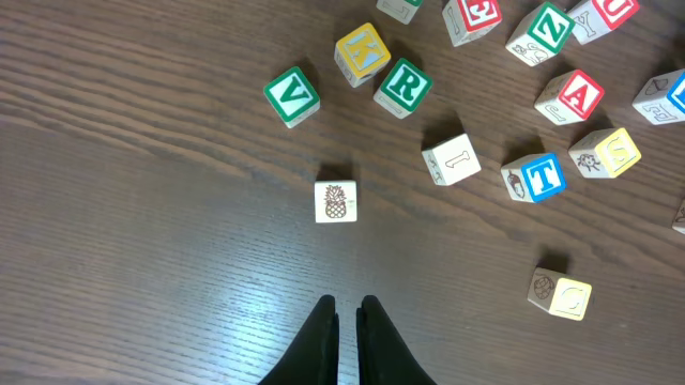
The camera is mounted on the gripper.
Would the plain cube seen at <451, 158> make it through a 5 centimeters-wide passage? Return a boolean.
true
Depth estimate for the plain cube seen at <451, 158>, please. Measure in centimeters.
25.7 centimeters
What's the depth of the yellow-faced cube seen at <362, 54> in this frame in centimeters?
24.7 centimeters
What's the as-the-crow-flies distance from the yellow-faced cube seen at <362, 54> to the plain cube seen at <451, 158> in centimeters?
10.0 centimeters
